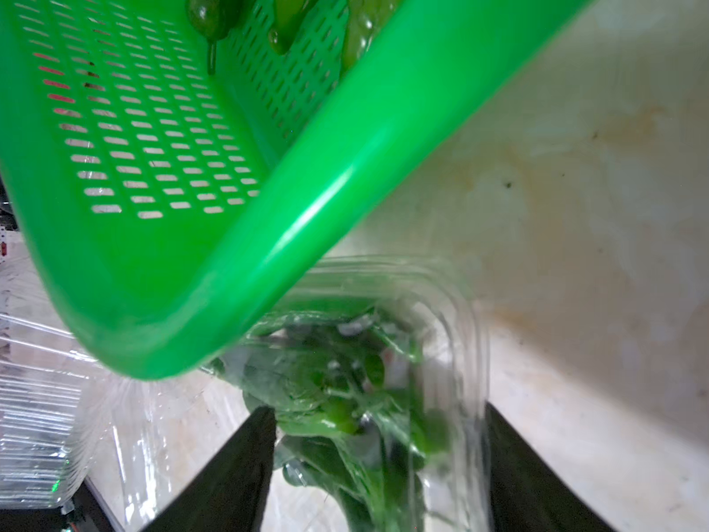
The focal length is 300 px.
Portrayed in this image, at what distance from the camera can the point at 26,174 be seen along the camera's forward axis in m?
0.112

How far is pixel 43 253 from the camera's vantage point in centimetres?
10.4

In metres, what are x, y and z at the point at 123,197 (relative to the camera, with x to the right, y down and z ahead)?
(-0.090, -0.025, 0.121)

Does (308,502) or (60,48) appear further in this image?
(308,502)

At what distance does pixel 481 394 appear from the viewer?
0.126 metres

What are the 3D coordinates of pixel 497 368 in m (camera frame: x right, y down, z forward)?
(0.061, 0.040, 0.124)

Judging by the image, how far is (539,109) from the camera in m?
0.108

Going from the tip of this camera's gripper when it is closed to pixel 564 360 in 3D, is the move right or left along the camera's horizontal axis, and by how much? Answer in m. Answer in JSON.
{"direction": "right", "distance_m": 0.076}

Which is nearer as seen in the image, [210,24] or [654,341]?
[654,341]

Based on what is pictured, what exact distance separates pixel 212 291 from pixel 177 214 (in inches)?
3.29

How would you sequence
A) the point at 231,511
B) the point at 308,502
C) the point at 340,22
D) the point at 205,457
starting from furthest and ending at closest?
1. the point at 205,457
2. the point at 308,502
3. the point at 340,22
4. the point at 231,511

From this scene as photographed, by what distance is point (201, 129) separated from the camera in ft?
0.527

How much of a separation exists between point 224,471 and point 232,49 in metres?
0.201

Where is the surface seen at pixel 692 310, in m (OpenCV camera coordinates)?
(0.110, 0.013, 0.091)

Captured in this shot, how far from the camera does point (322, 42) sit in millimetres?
146

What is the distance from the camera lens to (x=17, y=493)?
37.8 centimetres

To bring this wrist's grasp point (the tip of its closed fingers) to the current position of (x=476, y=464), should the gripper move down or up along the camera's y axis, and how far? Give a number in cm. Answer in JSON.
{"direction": "down", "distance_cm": 1.8}

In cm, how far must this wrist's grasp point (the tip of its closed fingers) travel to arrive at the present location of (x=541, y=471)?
4.8

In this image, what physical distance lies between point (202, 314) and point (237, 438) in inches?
1.43

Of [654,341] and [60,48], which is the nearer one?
[654,341]

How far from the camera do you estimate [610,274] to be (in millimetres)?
102

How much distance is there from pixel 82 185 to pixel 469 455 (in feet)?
0.537

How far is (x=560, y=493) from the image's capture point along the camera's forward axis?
60mm

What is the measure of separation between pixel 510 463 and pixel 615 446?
0.070m

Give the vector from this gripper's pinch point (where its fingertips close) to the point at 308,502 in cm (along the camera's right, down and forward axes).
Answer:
(-3.3, 8.7, 9.2)

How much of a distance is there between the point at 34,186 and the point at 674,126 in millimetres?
217

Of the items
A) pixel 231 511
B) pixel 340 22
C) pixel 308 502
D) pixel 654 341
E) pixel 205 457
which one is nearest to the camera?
pixel 231 511
